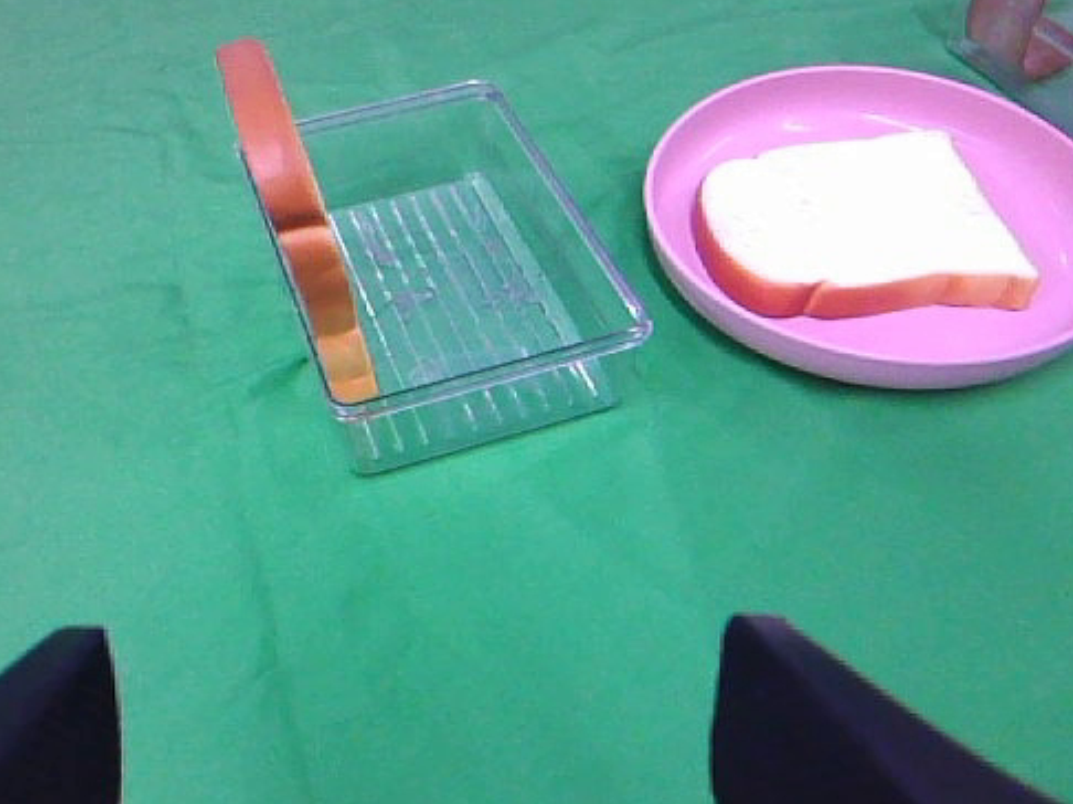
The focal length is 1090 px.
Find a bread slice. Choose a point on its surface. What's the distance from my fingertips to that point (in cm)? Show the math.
Where the fingertips would meet: at (410, 697), depth: about 12.1 cm
Bread slice: at (835, 228), depth: about 49.7 cm
Ahead = object depth - fingertip depth = 49.7 - 12.1 = 37.6 cm
Right of the fingertips: about 19.3 cm
Down from the fingertips: about -11.4 cm
Distance = sqrt(ahead^2 + right^2 + down^2) = sqrt(37.6^2 + 19.3^2 + (-11.4)^2) = 43.8 cm
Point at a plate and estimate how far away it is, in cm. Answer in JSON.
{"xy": [1040, 182], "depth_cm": 52.2}
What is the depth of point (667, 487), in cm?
43.7
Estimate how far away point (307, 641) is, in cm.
39.9
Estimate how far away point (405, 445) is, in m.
0.446
